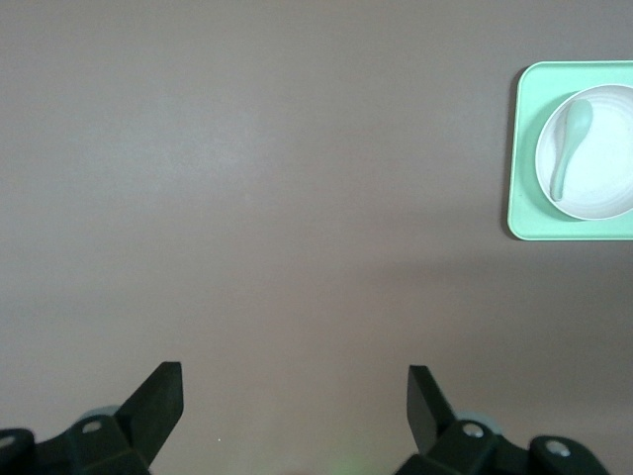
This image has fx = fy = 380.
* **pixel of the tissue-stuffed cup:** tissue-stuffed cup not visible
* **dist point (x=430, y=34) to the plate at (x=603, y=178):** 34.4 centimetres
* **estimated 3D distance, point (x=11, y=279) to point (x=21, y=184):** 16.1 centimetres
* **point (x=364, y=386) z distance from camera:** 65.7 centimetres
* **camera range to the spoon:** 57.1 centimetres
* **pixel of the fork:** no fork visible
